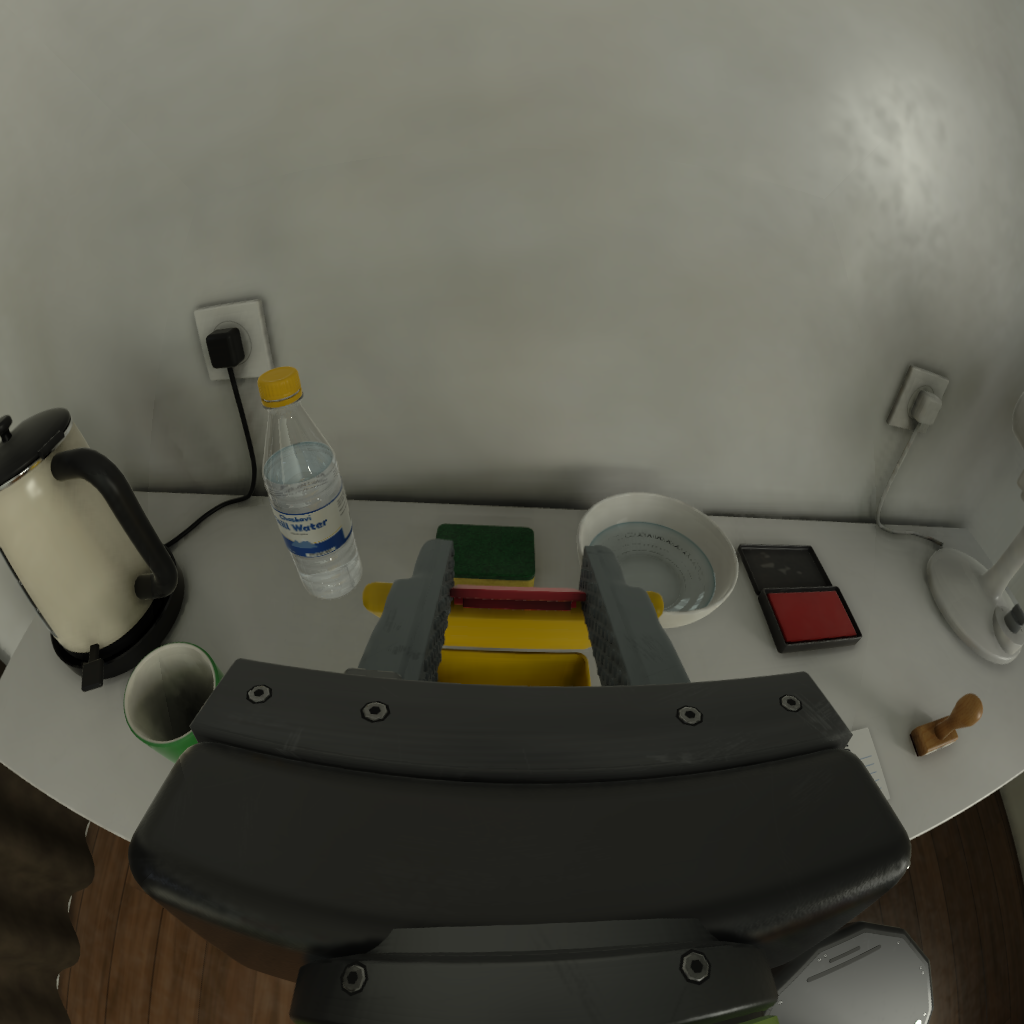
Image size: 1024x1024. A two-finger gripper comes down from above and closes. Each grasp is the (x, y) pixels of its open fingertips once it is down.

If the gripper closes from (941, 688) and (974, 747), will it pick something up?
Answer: Yes

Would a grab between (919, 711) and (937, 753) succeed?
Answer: No

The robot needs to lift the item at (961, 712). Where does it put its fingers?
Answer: [[948, 696], [966, 740]]

